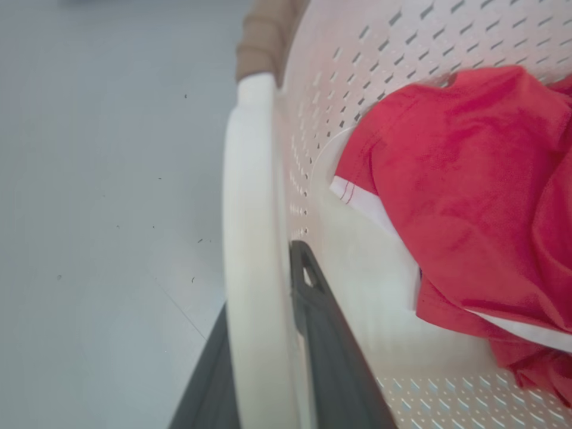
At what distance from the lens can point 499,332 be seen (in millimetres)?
169

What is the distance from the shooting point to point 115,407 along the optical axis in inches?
9.35

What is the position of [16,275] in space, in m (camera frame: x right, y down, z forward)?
(-0.232, 0.053, 0.241)

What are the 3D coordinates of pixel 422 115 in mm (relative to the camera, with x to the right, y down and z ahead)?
(79, -58, 166)

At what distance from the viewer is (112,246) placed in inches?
9.43

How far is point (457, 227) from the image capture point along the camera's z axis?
0.535 feet

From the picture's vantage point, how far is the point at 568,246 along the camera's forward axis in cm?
15.5

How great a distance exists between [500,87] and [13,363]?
1.369ft

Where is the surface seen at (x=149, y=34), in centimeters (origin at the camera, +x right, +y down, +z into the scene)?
(-11.4, -15.0, 23.3)

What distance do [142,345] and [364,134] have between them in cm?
23.8

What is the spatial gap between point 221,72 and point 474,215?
21.0cm

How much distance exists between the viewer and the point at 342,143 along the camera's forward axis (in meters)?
0.17

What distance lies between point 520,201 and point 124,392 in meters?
0.32

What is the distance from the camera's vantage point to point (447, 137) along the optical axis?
168mm

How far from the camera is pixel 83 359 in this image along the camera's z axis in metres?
0.24

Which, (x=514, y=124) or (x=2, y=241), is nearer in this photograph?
(x=514, y=124)

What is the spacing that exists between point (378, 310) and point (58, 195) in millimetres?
267

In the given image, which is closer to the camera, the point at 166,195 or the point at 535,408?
the point at 535,408

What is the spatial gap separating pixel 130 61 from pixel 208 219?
0.15 metres

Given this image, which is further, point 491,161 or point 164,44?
point 164,44

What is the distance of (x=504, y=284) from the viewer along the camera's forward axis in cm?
15.9
